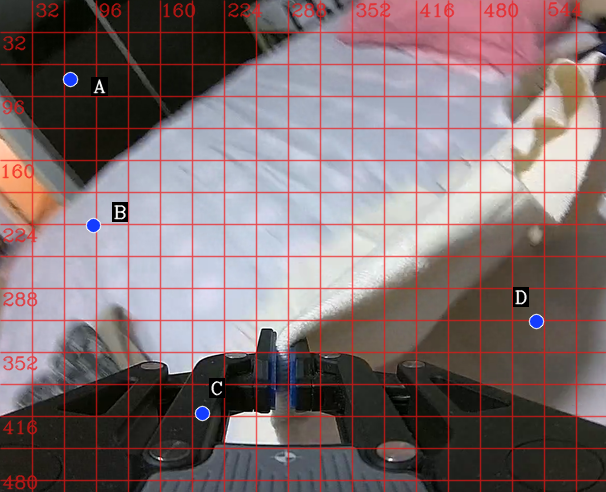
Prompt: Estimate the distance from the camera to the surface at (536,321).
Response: ~38.1 cm

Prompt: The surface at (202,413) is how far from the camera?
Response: ~7.2 cm

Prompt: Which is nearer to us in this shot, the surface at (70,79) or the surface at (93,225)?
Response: the surface at (93,225)

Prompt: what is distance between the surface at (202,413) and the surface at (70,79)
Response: ~229.3 cm

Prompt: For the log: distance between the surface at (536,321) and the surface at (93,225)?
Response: ~111.6 cm

